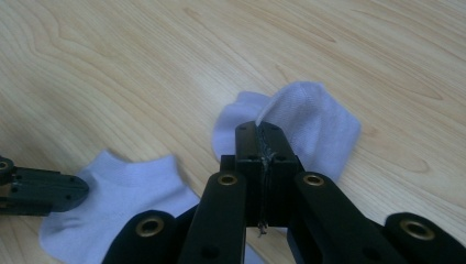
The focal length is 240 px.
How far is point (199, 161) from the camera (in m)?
0.18
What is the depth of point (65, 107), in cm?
20.5
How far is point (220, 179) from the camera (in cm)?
7.1
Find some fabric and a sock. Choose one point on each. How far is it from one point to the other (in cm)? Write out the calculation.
Fabric: pixel (133, 188), depth ≈ 16.9 cm
Sock: pixel (331, 140), depth ≈ 15.3 cm
Gap in the image plane ≈ 13.8 cm
Depth gap = 16.9 − 15.3 = 1.6 cm
Straight-line distance = √(gap in the image plane² + depth gap²) = √(13.8² + 1.6²) = 13.9 cm
